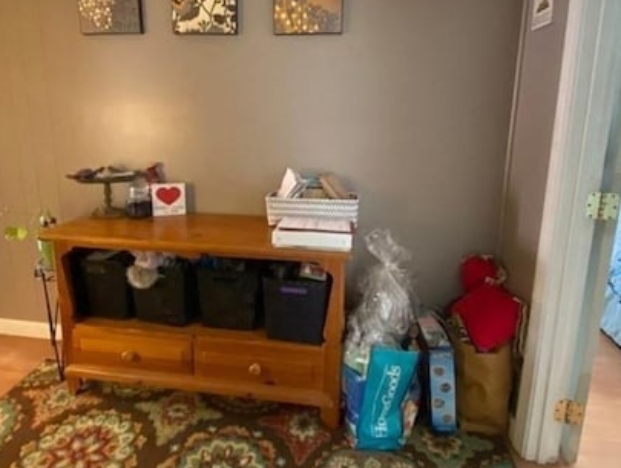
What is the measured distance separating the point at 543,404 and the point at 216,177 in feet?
5.20

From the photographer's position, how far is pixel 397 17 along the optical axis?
1.67 meters

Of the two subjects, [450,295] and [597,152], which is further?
[450,295]

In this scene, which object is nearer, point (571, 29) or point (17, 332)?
point (571, 29)

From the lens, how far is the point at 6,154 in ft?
6.74

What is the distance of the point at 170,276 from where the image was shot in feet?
5.75

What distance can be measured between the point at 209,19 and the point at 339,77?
2.05ft

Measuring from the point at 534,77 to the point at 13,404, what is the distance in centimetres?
251

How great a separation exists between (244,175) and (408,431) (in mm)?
1241

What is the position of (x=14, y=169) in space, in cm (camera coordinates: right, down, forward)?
(-151, -33, 208)

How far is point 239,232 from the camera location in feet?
5.79

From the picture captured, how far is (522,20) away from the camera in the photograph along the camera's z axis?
1612 mm

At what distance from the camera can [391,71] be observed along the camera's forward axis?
1.74 metres

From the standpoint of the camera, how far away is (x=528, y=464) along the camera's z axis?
171 cm

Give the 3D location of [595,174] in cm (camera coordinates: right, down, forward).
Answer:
(89, -20, 134)

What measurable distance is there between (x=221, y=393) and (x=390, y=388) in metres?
0.69

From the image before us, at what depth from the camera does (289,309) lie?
5.52ft

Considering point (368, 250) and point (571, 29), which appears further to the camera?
point (368, 250)

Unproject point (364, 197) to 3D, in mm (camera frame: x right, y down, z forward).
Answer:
(242, -178, 1926)

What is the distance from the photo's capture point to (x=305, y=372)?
1740 mm

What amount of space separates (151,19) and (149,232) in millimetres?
961

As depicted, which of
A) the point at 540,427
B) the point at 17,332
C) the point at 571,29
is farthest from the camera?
the point at 17,332

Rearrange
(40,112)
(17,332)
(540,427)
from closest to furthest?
(540,427) < (40,112) < (17,332)
